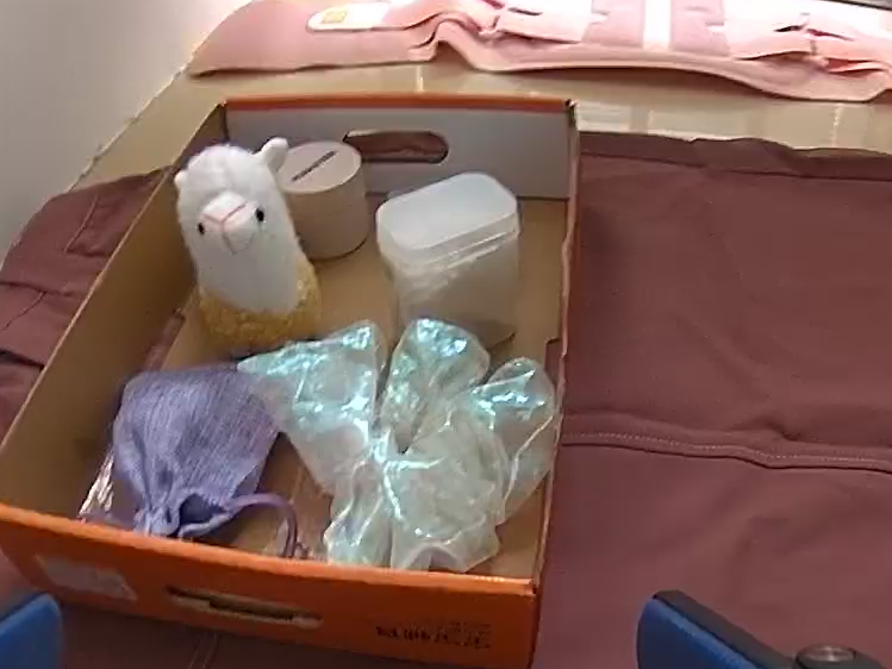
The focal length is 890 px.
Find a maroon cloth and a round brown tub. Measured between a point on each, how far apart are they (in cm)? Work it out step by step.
Maroon cloth: pixel (890, 385), depth ≈ 39.0 cm
Round brown tub: pixel (330, 194), depth ≈ 48.9 cm
Difference across the image ≈ 30.3 cm
Depth difference = 48.9 - 39.0 = 9.9 cm
Total distance = √(difference across the image² + depth difference²) = √(30.3² + 9.9²) = 31.9 cm
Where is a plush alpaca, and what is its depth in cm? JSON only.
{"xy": [241, 248], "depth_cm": 38.5}
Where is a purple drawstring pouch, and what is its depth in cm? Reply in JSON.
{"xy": [193, 451], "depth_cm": 38.0}
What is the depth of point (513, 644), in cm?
30.6
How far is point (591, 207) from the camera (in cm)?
51.4
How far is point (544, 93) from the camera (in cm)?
63.0
